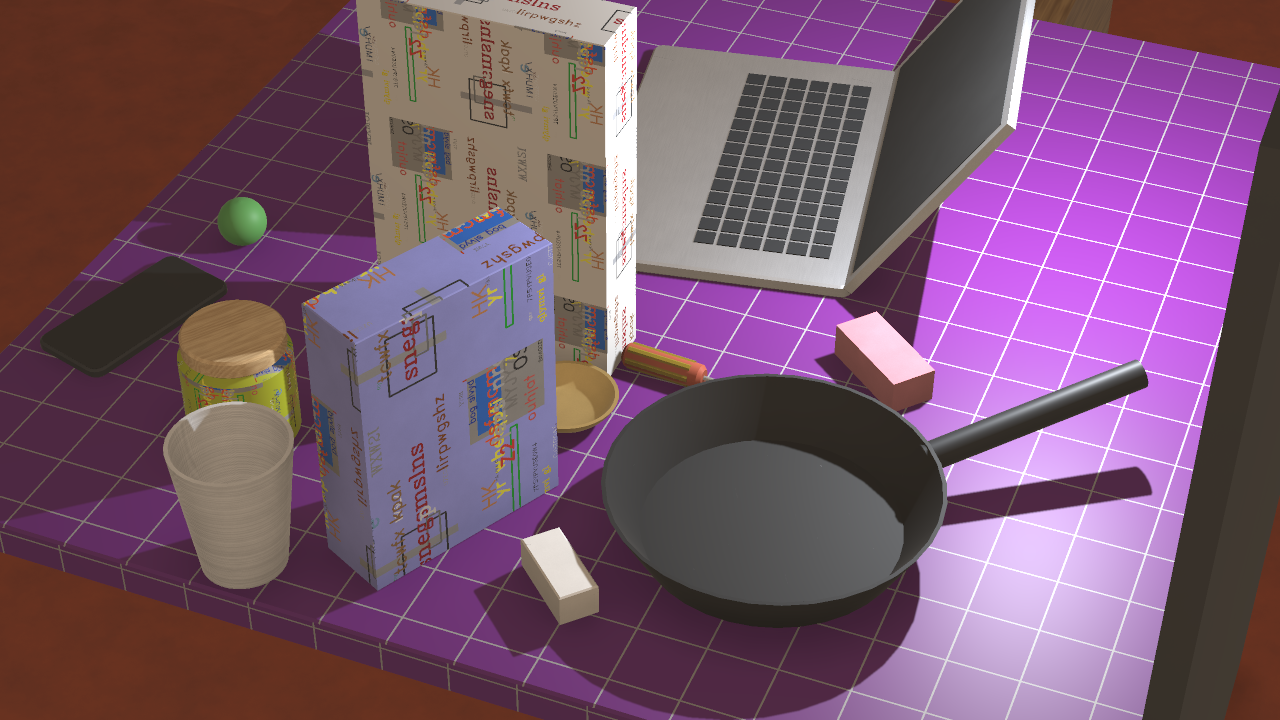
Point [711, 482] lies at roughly 5.5 ft from the camera.
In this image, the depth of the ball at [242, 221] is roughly 6.2 ft.
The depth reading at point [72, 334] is 5.9 ft.
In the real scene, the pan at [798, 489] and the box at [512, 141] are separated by 1.1 ft, point to point.
